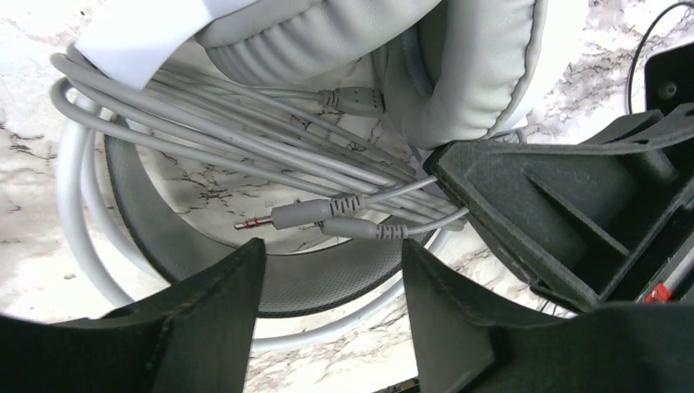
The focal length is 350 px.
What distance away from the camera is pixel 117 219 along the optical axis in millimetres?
167

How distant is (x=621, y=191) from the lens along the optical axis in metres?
0.144

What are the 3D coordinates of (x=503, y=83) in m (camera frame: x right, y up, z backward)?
(0.048, 0.036, -0.109)

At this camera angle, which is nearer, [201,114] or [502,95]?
[502,95]

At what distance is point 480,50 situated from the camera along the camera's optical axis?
103mm

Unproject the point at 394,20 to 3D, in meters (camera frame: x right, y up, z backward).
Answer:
(0.012, 0.047, -0.092)

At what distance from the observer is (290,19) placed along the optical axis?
0.296 feet

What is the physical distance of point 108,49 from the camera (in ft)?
0.305

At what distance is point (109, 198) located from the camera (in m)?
0.163

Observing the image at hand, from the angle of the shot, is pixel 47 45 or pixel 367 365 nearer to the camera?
pixel 47 45

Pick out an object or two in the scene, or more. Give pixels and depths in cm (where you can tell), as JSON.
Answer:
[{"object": "coiled cord", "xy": [205, 124]}, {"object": "grey ear cushion", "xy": [344, 37], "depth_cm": 9.3}, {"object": "mesh headband", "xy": [312, 283]}]

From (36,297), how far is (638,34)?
1.385 feet

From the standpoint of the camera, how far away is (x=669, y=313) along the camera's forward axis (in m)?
0.034

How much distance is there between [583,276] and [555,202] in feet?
0.104

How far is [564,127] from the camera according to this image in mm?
272

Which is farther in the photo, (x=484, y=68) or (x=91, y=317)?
(x=91, y=317)

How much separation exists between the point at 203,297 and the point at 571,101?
28.9 cm

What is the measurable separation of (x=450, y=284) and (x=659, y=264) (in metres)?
0.091
